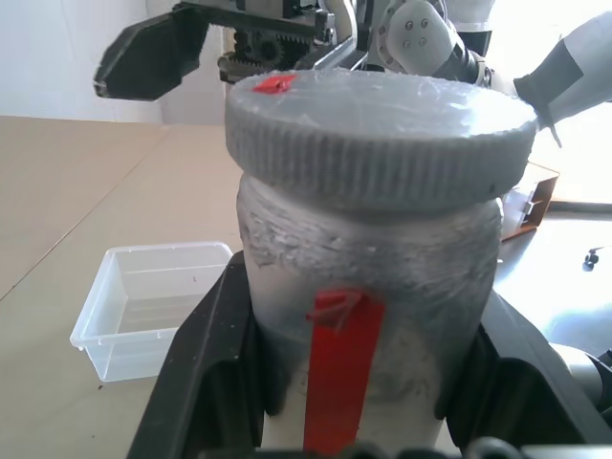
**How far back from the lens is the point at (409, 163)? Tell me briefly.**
About 5.4 cm from the camera.

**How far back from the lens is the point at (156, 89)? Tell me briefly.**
About 15.2 cm from the camera.

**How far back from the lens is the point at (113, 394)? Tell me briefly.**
About 22.9 cm from the camera.

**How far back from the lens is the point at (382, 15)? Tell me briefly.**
About 25.7 cm from the camera.

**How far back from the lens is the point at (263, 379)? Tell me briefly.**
About 6.9 cm from the camera.

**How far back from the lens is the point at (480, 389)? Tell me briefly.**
About 6.5 cm from the camera.

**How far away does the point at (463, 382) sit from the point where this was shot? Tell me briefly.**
About 6.8 cm from the camera.

